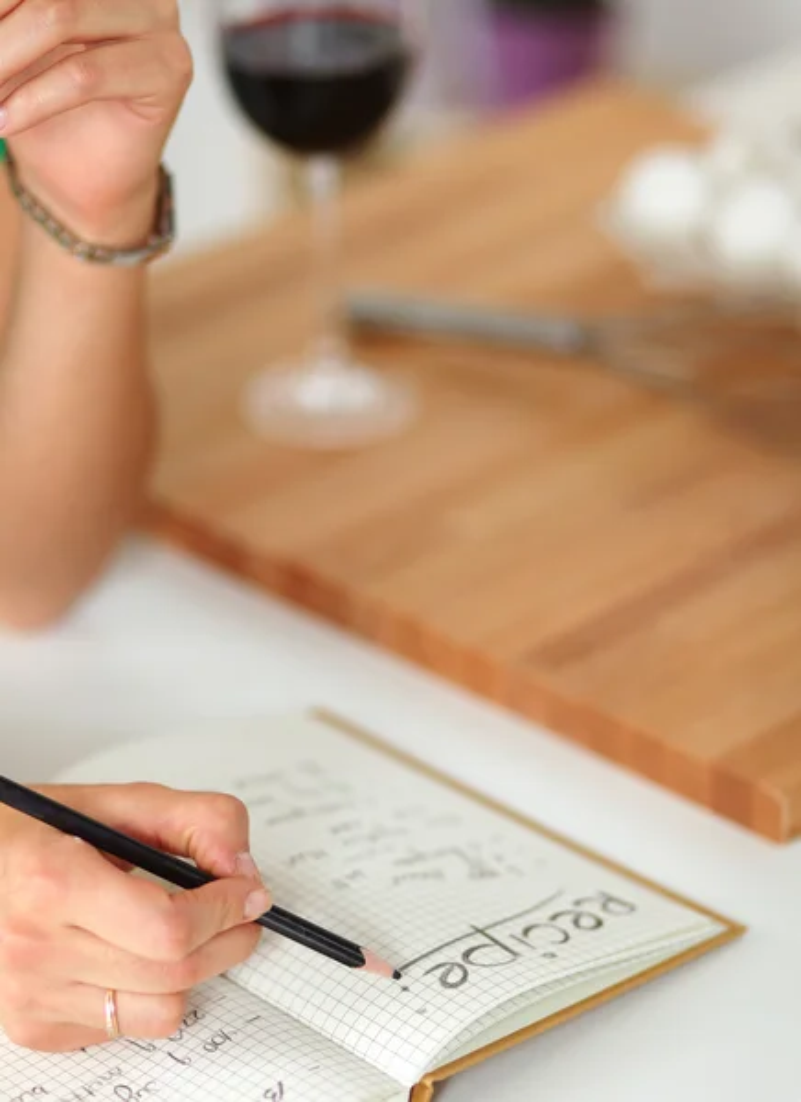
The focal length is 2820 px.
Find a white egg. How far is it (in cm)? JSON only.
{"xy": [664, 199], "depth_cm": 123.1}
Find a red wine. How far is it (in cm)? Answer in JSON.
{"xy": [316, 76], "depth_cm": 116.6}
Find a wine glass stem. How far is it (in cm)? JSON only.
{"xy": [327, 263], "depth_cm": 128.5}
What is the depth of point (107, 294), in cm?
108.9
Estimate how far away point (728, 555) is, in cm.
112.4
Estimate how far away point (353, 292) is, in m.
1.347
